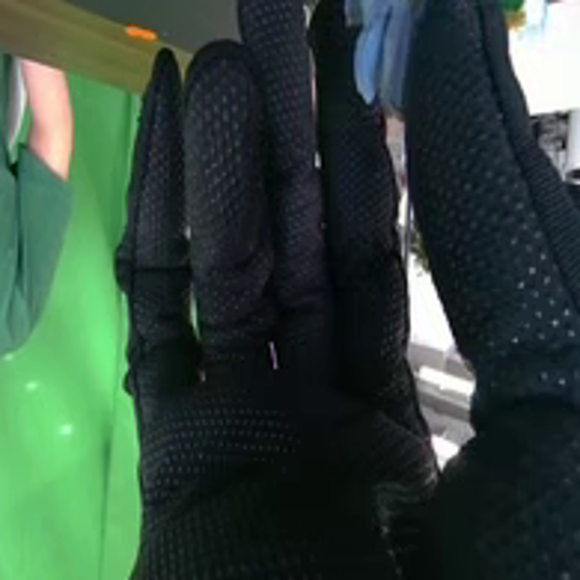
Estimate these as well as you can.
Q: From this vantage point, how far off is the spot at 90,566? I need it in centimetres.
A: Approx. 111.9cm
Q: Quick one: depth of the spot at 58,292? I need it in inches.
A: Approx. 38.1in
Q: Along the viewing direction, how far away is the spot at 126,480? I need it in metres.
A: Approx. 1.146m
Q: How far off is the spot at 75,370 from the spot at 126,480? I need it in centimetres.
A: Approx. 28.1cm
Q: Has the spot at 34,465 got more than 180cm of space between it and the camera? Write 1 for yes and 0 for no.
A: 0
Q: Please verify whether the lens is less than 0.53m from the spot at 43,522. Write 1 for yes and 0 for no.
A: 0
